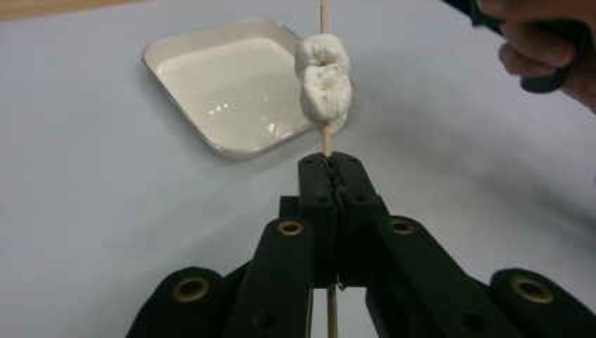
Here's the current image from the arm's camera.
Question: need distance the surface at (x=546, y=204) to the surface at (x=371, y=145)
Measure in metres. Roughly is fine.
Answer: Straight line: 0.16 metres.

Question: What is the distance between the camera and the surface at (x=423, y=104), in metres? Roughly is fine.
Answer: Maybe 0.32 metres.

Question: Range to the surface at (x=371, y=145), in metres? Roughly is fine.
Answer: 0.27 metres.

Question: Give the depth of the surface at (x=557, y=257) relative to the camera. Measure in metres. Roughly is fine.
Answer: 0.23 metres, roughly.

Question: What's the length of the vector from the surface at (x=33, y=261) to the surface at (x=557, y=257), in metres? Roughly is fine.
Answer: Approximately 0.35 metres.

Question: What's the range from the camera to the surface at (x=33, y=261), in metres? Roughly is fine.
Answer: Close to 0.17 metres.

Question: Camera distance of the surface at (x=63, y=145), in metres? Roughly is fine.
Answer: Roughly 0.21 metres from the viewpoint.

